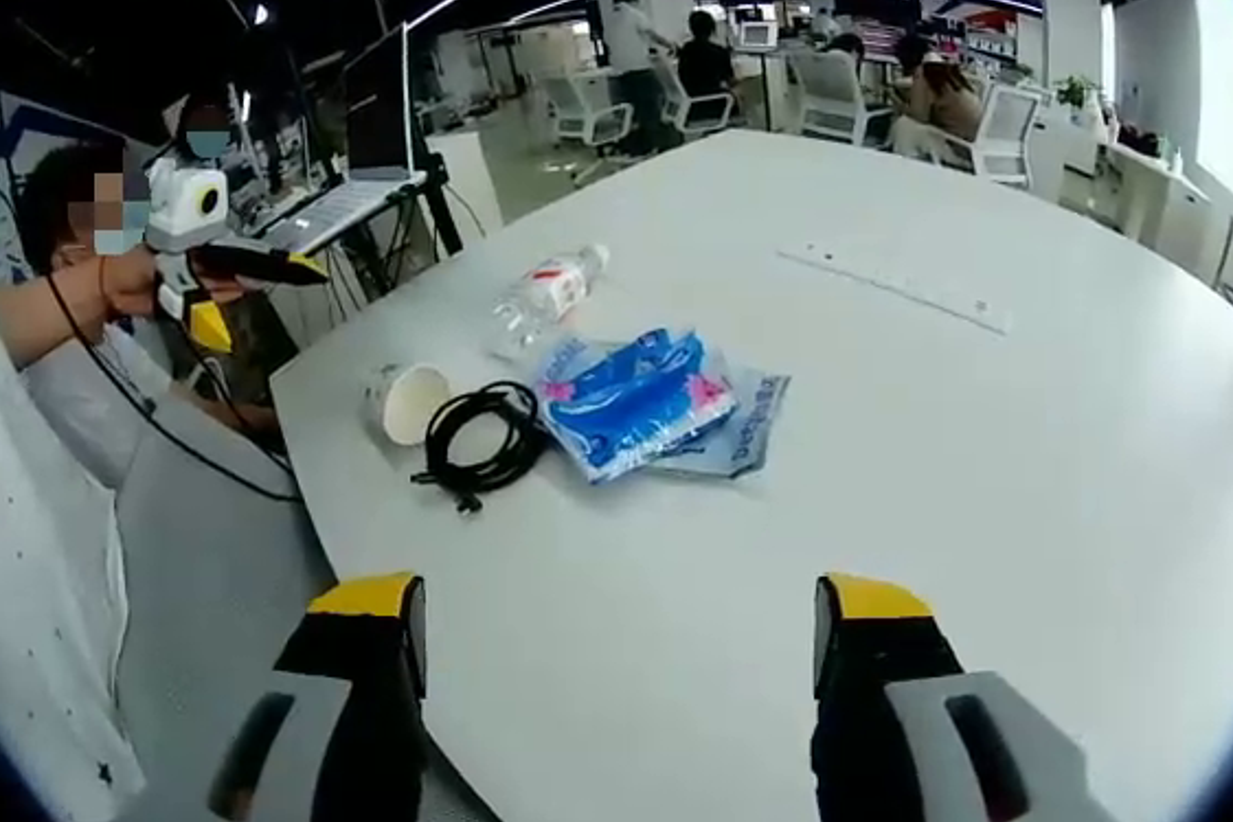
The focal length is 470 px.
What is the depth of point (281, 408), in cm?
48.2
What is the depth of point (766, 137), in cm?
99.4
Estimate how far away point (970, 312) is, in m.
0.38
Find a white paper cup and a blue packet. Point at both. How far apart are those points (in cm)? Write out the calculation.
White paper cup: pixel (402, 397), depth ≈ 36.5 cm
Blue packet: pixel (617, 404), depth ≈ 33.4 cm
Offset in the image plane ≈ 18.0 cm
Depth offset = 36.5 - 33.4 = 3.1 cm
Distance = √(offset in the image plane² + depth offset²) = √(18.0² + 3.1²) = 18.3 cm
